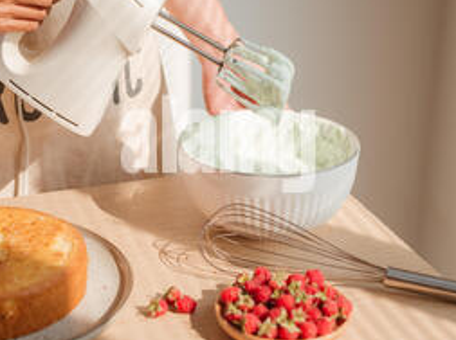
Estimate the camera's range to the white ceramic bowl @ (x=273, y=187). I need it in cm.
114

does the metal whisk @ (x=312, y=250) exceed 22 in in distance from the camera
Yes

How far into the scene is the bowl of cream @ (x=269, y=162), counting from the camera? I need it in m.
1.22

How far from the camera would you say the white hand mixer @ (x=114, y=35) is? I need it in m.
1.13

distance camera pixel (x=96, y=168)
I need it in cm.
141

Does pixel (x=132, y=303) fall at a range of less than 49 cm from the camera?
No

